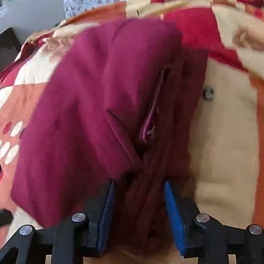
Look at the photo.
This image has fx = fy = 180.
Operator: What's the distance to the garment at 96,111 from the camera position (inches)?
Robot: About 5.5 in from the camera.
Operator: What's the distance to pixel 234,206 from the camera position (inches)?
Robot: About 4.8 in from the camera.
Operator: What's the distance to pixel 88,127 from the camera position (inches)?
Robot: About 5.5 in from the camera.
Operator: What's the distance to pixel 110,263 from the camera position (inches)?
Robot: About 4.8 in from the camera.
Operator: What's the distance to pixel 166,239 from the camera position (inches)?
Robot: About 4.8 in from the camera.
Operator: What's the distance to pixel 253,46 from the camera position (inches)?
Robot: About 9.6 in from the camera.
